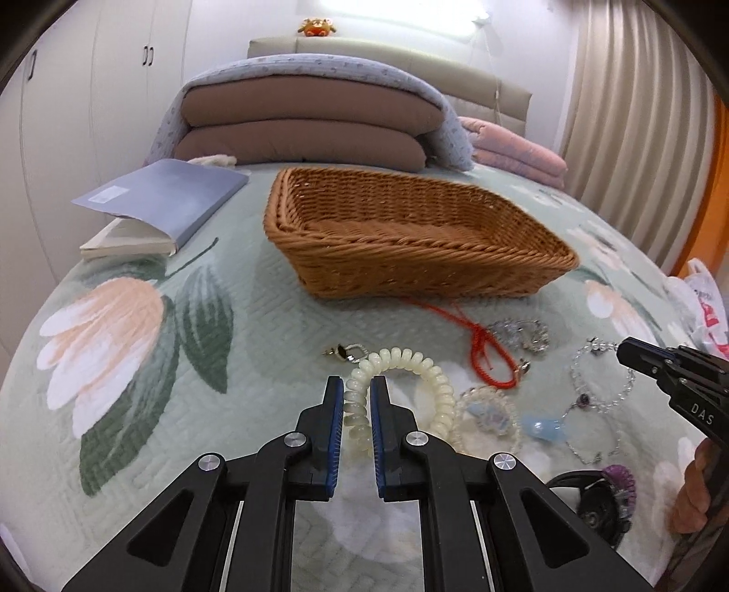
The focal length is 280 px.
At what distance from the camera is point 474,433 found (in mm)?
144

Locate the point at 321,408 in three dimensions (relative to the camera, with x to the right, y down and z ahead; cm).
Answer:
(-1.4, 3.5, 9.8)

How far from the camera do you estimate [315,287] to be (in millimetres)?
201

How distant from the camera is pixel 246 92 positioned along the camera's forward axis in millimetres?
435

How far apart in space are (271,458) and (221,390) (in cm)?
9.5

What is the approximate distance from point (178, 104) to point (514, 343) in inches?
29.83

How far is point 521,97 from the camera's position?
128.9cm

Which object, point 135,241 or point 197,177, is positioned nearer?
point 135,241

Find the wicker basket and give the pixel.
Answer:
(410,269)

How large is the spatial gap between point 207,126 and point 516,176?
4.193 ft

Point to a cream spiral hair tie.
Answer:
[410, 364]

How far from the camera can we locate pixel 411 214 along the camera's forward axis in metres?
0.321

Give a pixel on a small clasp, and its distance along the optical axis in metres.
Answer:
(346,353), 0.176 metres

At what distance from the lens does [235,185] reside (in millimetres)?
385

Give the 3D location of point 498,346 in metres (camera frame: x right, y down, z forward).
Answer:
(0.106, 0.027, 0.196)

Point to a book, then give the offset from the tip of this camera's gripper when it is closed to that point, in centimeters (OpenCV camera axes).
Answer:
(164, 205), offset (-23.4, -16.3, 13.1)

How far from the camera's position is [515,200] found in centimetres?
62.3

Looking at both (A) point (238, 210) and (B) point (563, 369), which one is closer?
(B) point (563, 369)

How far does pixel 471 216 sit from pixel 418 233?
0.340ft

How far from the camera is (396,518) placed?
10.6 centimetres

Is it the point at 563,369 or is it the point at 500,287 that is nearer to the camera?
the point at 563,369
